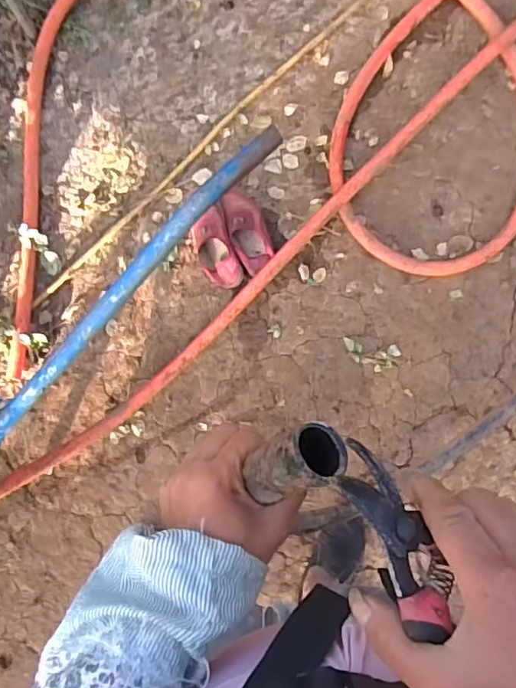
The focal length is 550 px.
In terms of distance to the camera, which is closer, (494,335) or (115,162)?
(494,335)

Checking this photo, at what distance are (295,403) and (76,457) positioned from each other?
509 mm

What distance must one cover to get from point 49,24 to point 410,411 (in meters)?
1.21

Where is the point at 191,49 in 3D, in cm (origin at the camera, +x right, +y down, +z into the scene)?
(-15.6, -67.0, 139.9)

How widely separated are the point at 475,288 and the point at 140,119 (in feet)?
2.82

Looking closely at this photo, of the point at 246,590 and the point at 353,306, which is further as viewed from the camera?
the point at 353,306

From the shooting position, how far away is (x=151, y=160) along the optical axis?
53.62 inches

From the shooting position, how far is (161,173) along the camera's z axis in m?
1.35

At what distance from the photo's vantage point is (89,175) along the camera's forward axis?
1.36 m

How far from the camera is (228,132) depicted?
1.34 metres

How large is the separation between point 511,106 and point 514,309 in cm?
45.2

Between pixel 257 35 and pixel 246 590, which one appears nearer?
pixel 246 590

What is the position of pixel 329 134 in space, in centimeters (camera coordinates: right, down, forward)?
(15.9, -45.6, 132.8)

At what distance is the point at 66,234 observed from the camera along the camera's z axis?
1343 mm

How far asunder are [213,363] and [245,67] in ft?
2.25

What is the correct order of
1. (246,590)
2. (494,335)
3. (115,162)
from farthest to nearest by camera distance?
1. (115,162)
2. (494,335)
3. (246,590)

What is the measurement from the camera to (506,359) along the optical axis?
3.974 feet

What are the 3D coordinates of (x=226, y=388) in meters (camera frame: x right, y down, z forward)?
(-0.070, 0.107, 1.249)

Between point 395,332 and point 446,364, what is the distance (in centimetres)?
12.9

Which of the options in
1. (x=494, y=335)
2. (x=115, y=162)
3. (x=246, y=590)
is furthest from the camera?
(x=115, y=162)

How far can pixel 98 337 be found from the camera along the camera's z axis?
1287 millimetres

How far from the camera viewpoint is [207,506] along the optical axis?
33.4cm

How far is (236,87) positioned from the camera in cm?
136.9
